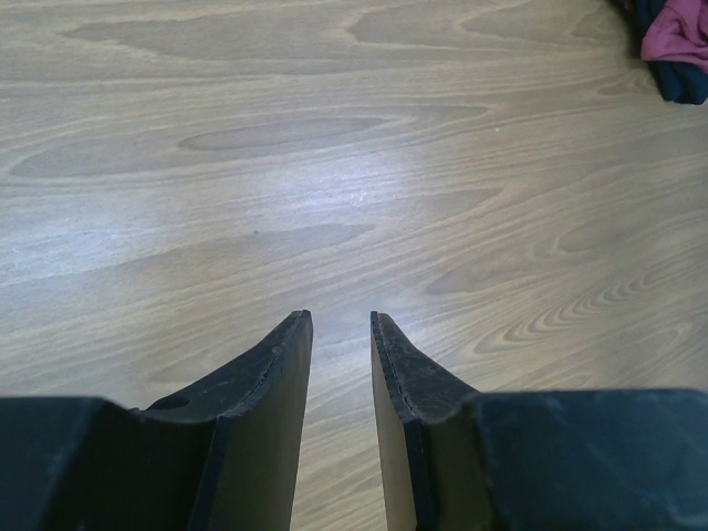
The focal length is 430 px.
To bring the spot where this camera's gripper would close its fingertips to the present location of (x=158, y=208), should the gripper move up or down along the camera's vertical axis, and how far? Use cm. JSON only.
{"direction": "up", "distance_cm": 5.8}

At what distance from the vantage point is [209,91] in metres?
0.292

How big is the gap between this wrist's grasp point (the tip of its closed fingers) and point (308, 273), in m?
0.179

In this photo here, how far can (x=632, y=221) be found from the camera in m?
0.466

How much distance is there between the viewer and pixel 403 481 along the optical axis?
0.061 metres

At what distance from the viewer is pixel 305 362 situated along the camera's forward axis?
0.137 meters

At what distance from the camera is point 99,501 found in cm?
3.5

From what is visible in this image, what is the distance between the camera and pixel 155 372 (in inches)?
11.28

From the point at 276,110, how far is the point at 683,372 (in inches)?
21.54

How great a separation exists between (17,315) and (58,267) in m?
0.036

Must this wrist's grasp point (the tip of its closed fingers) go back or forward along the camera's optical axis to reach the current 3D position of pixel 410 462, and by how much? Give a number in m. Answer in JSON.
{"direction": "back", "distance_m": 0.097}

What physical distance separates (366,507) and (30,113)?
365 mm

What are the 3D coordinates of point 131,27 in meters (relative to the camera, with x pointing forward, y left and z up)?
(0.272, 0.144, 0.156)

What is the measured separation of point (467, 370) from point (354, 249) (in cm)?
15.3

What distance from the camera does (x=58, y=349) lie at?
26.4cm

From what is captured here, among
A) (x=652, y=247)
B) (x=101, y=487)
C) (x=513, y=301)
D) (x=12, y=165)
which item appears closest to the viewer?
(x=101, y=487)

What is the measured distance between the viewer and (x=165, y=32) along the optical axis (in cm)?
28.0

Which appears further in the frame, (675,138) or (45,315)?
(675,138)

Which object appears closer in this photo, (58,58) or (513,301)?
(58,58)

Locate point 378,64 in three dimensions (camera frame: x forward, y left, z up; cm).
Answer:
(34.1, -1.7, 16.4)

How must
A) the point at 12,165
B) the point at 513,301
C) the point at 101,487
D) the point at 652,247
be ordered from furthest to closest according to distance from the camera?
the point at 652,247 > the point at 513,301 > the point at 12,165 > the point at 101,487

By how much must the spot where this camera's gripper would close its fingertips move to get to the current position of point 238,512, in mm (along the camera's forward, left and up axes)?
(-81, 13, -22)

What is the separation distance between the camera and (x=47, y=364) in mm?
262

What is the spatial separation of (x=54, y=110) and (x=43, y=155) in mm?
28

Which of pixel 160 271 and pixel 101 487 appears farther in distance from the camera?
pixel 160 271

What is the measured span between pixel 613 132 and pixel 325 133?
12.61 inches

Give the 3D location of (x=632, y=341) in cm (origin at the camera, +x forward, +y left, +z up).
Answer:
(47.4, -30.4, -7.7)
